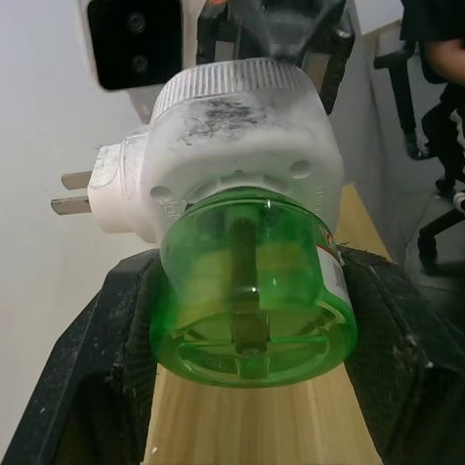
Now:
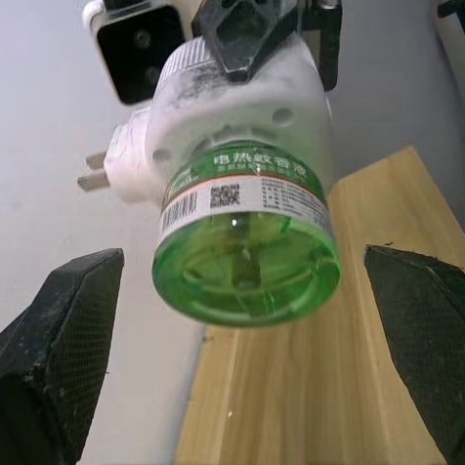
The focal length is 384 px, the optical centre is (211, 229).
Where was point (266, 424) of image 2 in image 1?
[195, 457]
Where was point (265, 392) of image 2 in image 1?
[195, 421]
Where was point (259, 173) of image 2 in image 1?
moved
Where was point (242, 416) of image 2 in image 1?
[169, 447]
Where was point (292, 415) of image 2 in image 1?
[225, 448]
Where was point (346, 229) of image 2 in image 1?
hidden
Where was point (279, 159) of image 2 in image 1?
moved
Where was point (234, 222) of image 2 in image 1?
moved
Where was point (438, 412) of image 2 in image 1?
on the gripper
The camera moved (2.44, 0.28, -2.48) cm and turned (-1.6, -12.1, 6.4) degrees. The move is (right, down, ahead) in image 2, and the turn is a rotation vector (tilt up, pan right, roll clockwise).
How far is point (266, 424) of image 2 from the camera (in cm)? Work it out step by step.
Match in image 1: (195, 457)
Lens distortion: small
Without the rotation = (195, 457) rotated by (1.6, 12.1, -6.4) degrees = (301, 443)
Disparity in x = 301 - 266 = 35 px
Pixels from centre = 301 - 211 = 90 px
Depth = (focal length * move right - pixels from centre * move ahead) / disparity = (384 * 2.44 - 90 * (-2.48)) / 35 = (936.96 - (-223.2)) / 35 = 1160.16 / 35 = 33.1 cm
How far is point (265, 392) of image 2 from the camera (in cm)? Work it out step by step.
Match in image 1: (195, 421)
Lens distortion: small
Without the rotation = (195, 421) rotated by (1.6, 12.1, -6.4) degrees = (297, 407)
Disparity in x = 297 - 265 = 32 px
Pixels from centre = 297 - 211 = 86 px
Depth = (focal length * move right - pixels from centre * move ahead) / disparity = (384 * 2.44 - 86 * (-2.48)) / 32 = (936.96 - (-213.28)) / 32 = 1150.24 / 32 = 35.9 cm
